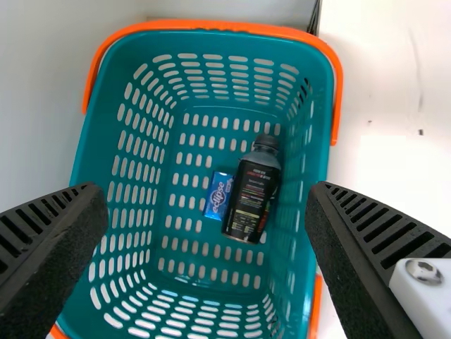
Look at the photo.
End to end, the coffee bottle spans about 162 mm.
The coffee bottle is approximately 68 mm in width.
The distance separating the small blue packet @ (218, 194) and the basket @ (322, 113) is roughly 226 mm.
